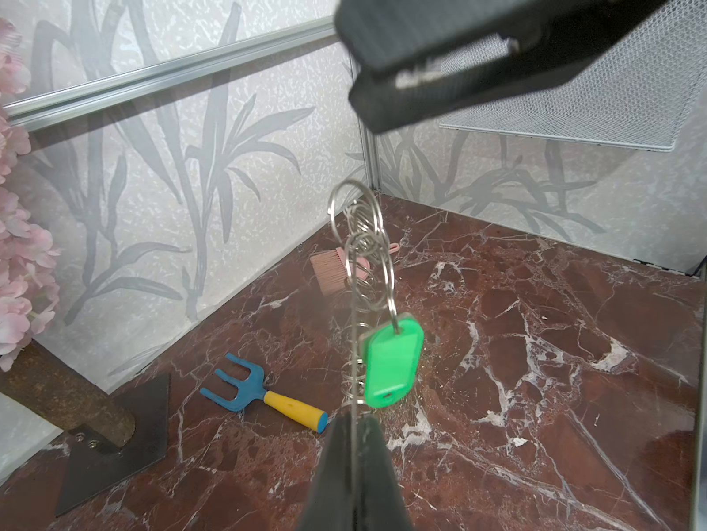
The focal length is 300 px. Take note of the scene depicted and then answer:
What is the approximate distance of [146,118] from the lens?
18.90 inches

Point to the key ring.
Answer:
(392,365)

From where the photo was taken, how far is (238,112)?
1.911 ft

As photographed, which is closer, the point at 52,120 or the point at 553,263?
the point at 52,120

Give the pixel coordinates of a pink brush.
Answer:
(336, 271)

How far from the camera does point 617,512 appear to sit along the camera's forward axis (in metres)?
0.308

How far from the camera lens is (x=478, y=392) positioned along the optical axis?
41.7 centimetres

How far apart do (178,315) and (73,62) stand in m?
0.411

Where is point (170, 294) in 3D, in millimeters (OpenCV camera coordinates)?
(-362, 54, 590)

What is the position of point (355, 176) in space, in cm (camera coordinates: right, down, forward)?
(0.7, -24.9, 88.6)

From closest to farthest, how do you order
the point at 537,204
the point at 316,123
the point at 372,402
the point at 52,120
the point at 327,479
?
1. the point at 327,479
2. the point at 372,402
3. the point at 52,120
4. the point at 537,204
5. the point at 316,123

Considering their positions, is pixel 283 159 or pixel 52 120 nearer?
pixel 52 120

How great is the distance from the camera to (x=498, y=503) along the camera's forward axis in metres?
0.328

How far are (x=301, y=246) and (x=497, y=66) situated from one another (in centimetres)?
66.7

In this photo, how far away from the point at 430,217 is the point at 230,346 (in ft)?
1.702

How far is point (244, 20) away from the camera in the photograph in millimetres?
539

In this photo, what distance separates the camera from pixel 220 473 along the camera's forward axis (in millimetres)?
398

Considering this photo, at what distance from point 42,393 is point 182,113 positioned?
1.393ft

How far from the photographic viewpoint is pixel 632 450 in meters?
0.342
